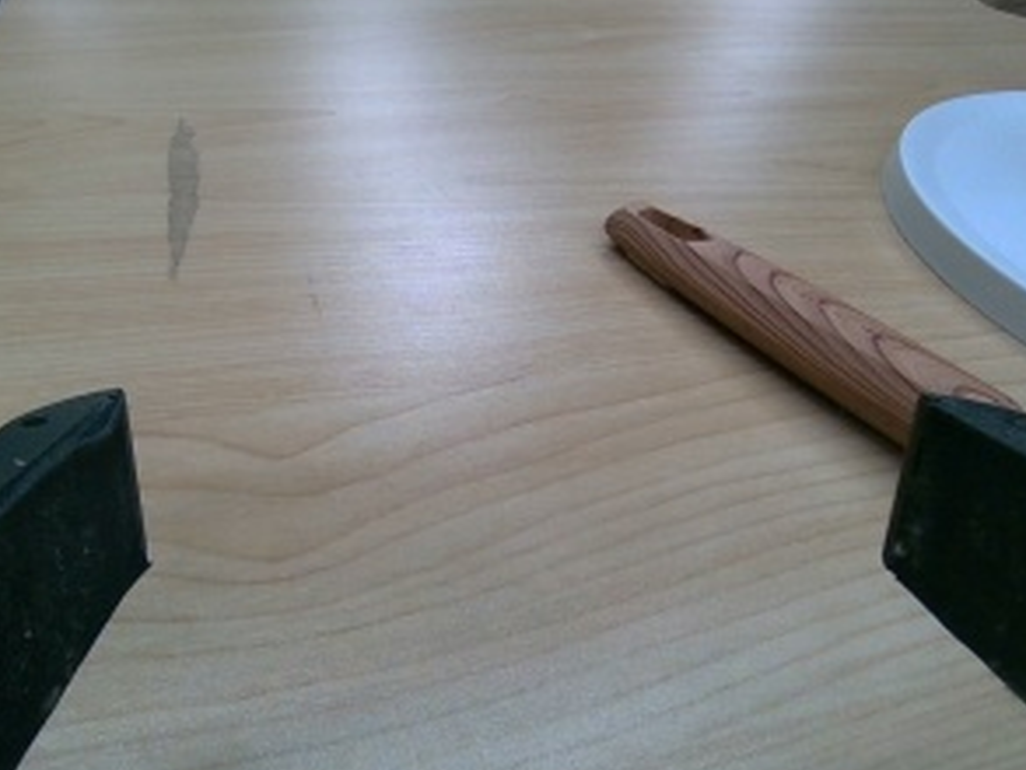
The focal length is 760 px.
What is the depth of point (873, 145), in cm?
28.6
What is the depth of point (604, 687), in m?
0.127
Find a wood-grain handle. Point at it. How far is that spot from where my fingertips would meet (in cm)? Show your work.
Where the fingertips would meet: pixel (502, 419), depth ≈ 11.2 cm
Wood-grain handle: pixel (838, 348), depth ≈ 17.3 cm
Forward = object depth − fingertip depth = 17.3 − 11.2 = 6.1 cm
Right of the fingertips ≈ 8.3 cm
Down from the fingertips ≈ -1.5 cm
Straight-line distance = √(forward² + right² + down²) = √(6.1² + 8.3² + (-1.5)²) = 10.4 cm
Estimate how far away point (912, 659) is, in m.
0.134
